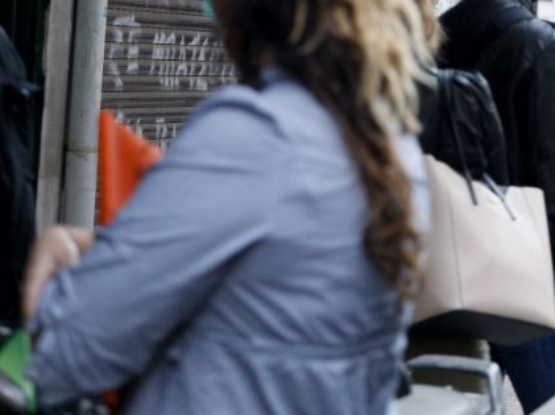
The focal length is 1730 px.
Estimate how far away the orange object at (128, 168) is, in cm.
253.9
